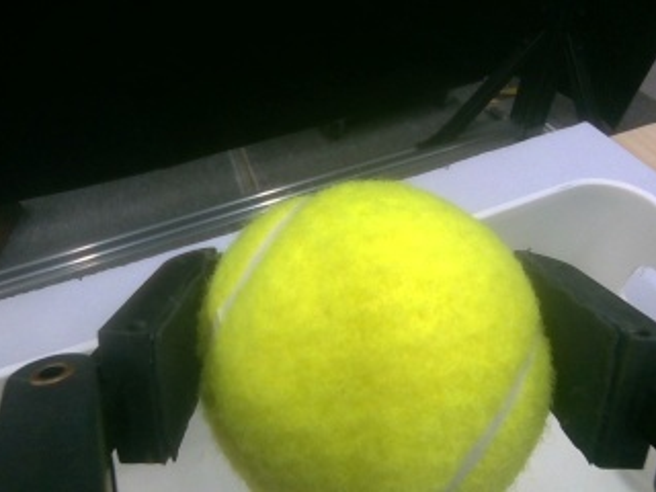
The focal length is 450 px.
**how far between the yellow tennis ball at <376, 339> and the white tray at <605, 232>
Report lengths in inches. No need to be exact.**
6

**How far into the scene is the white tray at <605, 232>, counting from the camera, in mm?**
172

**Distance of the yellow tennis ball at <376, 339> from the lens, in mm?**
66

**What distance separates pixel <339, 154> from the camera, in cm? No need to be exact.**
141

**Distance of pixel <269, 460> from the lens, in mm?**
69

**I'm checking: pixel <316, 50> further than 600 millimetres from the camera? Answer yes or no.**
Yes

